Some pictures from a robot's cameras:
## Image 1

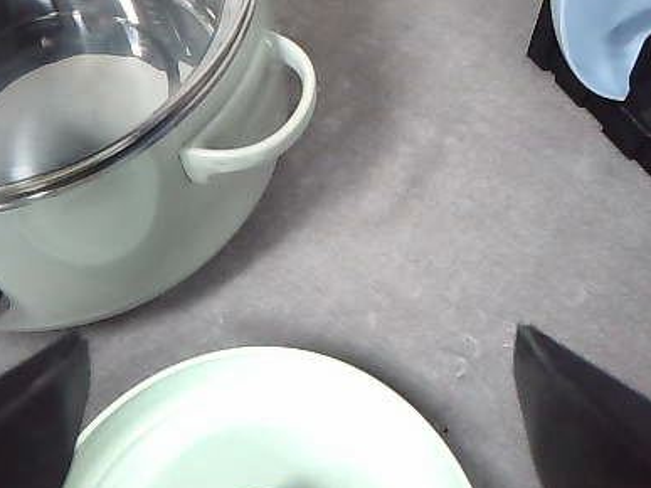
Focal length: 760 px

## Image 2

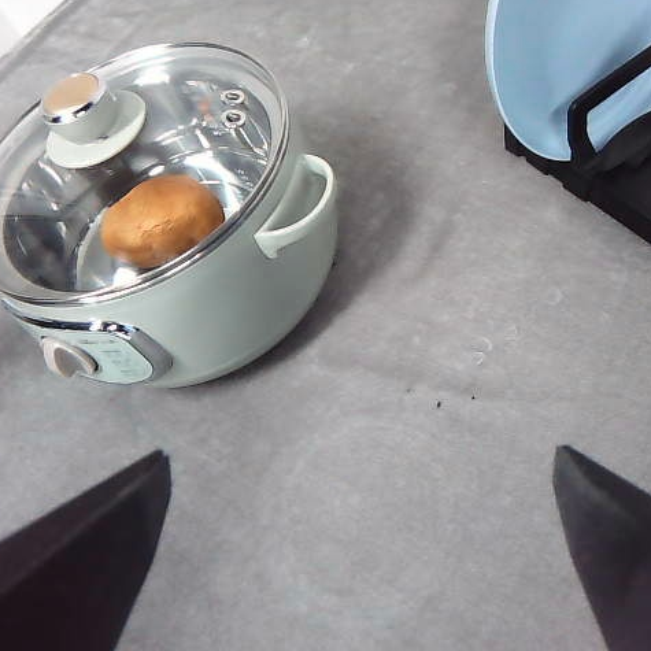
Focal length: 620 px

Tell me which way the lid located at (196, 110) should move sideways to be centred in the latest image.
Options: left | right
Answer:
right
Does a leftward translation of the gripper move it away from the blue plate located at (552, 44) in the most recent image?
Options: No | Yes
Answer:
Yes
